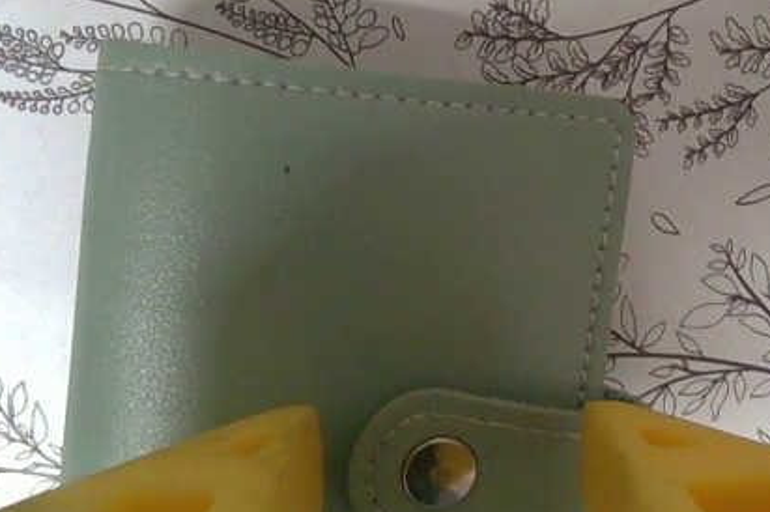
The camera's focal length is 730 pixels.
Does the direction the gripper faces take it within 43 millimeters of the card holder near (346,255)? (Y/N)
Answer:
Y.
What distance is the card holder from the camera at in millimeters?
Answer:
The card holder appears at a camera distance of 95 millimeters.
